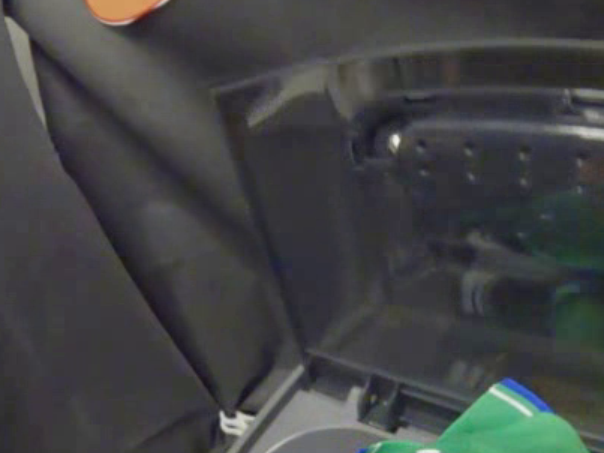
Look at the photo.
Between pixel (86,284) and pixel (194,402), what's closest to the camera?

Pixel (86,284)

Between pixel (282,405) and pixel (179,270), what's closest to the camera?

Pixel (282,405)

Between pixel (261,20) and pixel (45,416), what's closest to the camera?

Pixel (261,20)

